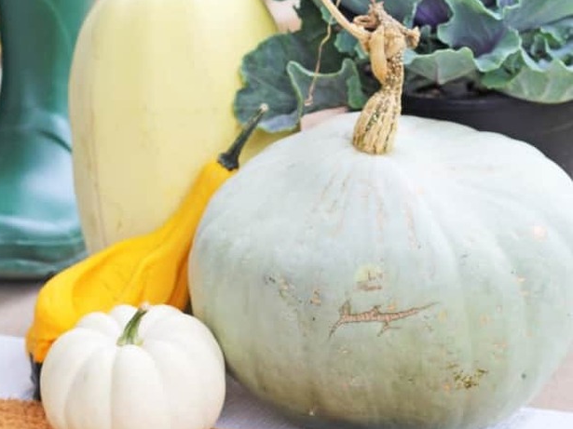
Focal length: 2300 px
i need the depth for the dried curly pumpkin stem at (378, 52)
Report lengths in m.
1.25 m.
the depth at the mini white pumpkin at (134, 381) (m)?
1.24 m.
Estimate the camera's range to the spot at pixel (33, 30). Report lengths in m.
1.53 m.
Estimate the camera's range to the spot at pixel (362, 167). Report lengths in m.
1.25 m.
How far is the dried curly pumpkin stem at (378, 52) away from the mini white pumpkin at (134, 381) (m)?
0.22 m.
